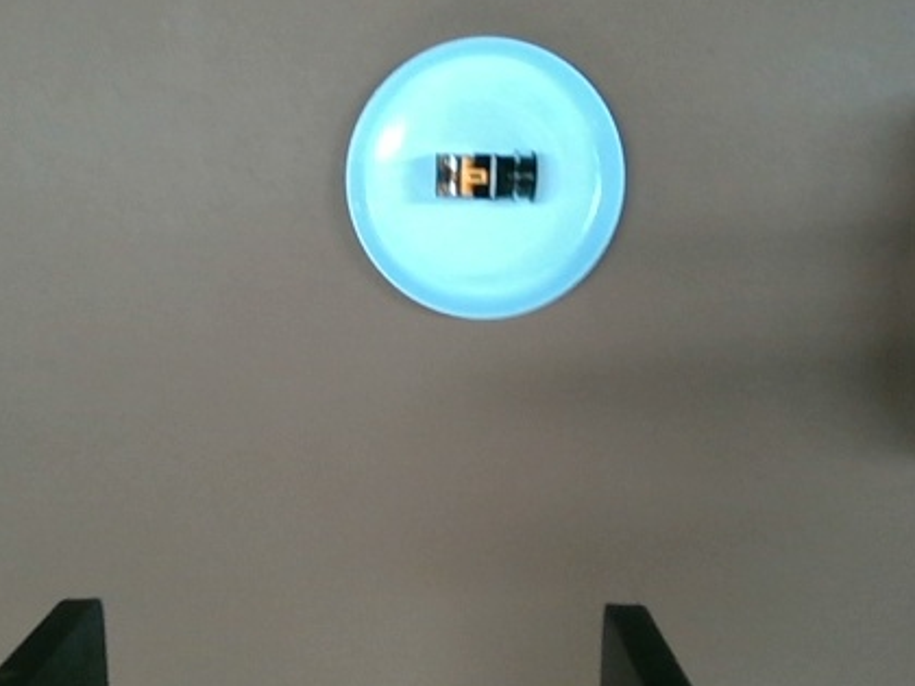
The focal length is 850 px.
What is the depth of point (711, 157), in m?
0.571
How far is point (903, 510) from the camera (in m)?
0.608
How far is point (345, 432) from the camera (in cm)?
62.4
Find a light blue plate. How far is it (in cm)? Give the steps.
Location: (484, 94)
Edge pixels: (485, 38), (485, 319)
Size in the image = 319 − 38 = 281 px
True size ≈ 18.7 cm
Depth = focal length × true size ÷ size in the image = 850 × 18.7 ÷ 281 = 56.6 cm
